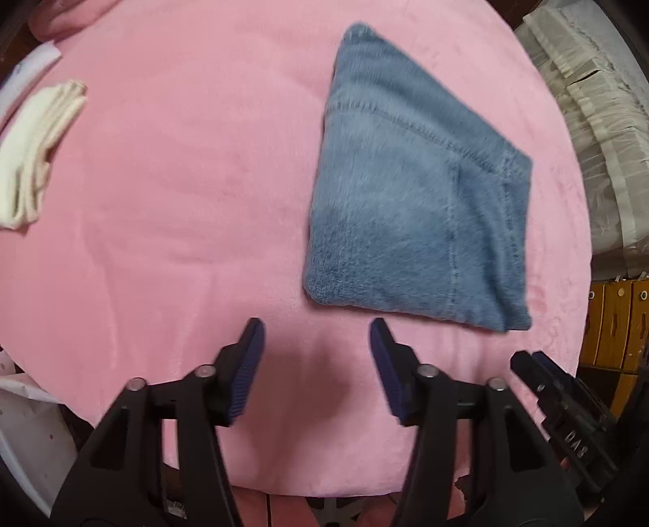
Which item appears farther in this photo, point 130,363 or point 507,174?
point 507,174

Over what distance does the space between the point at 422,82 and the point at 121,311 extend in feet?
1.53

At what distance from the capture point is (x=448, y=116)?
264 mm

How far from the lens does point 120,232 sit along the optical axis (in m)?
0.19

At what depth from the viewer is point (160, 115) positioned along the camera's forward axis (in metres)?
0.21

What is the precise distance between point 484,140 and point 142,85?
1.642 feet

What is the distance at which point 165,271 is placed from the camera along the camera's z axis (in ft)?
0.65

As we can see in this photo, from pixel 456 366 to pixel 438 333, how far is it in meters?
0.04

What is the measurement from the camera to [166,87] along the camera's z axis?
0.719 ft

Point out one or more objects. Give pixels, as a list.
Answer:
- cream quilted cover [587,101]

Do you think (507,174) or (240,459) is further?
(507,174)

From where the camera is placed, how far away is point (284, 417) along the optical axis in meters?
0.20

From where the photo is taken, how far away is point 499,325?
237 mm

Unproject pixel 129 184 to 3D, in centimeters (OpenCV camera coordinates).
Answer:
(-20.5, -8.1, 19.7)

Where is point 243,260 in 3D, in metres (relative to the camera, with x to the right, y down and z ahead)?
(-0.067, -0.001, 0.205)

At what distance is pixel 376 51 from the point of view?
0.827 ft

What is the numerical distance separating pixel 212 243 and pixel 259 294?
0.201ft
